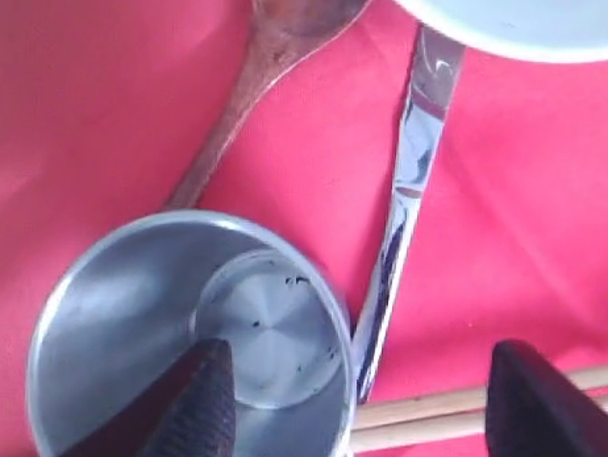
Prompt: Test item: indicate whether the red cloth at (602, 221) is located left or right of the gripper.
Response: right

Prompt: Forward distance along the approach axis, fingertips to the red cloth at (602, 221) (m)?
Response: 0.097m

